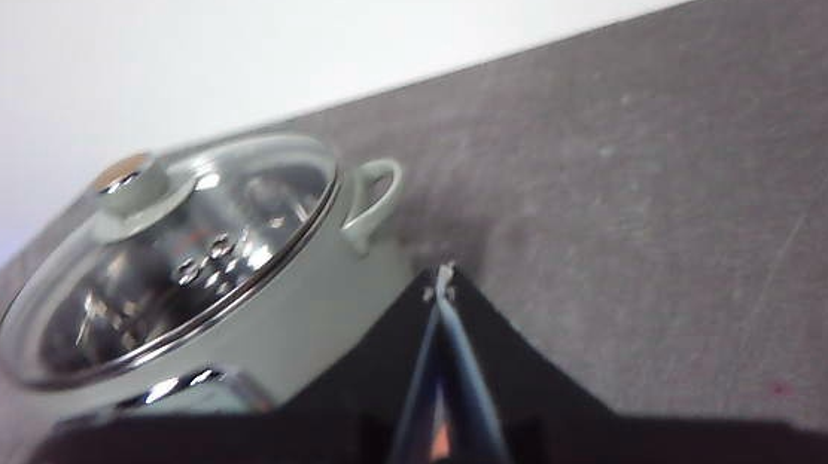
- Own-frame vertical TCP shift toward the pot @ (317, 299): Down
- TCP to the pot @ (317, 299) along tool axis: 205mm
